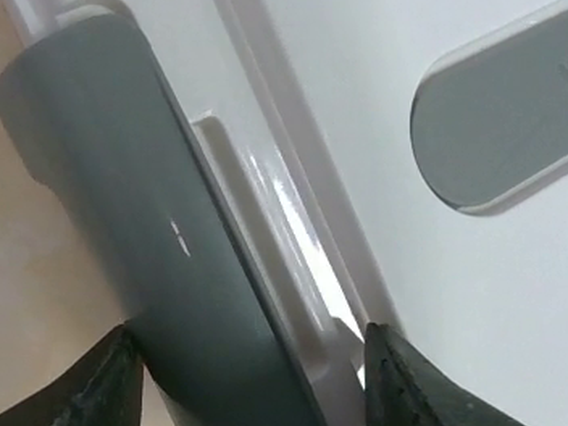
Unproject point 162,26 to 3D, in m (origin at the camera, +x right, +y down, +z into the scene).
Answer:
(-0.022, -0.033, 0.126)

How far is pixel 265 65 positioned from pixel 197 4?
17 mm

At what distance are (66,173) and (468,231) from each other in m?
0.087

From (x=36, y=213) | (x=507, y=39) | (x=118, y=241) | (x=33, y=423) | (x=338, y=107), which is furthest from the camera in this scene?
(x=36, y=213)

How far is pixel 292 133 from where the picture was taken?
139 millimetres

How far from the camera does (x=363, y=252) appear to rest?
0.145m

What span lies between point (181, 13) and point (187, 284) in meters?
0.049

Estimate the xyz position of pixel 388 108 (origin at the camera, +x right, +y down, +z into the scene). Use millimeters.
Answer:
(22, -22, 149)

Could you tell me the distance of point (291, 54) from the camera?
0.457ft

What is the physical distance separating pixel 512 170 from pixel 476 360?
0.044 meters

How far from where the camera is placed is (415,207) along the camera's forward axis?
15.1 centimetres

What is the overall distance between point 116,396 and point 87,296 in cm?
16.5

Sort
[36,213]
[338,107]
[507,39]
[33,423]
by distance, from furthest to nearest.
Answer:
[36,213] > [507,39] > [338,107] > [33,423]

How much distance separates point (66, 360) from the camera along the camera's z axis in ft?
0.859

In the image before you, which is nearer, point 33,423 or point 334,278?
point 33,423

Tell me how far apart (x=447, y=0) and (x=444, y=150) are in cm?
3.3

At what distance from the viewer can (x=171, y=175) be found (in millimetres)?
121

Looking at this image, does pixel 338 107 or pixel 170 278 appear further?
pixel 338 107

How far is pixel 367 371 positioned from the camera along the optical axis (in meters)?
0.135

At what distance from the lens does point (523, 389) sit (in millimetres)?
161

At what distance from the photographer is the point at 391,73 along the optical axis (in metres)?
0.150

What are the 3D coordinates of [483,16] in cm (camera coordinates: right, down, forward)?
(4.5, -4.4, 16.1)

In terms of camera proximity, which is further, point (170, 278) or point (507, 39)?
point (507, 39)
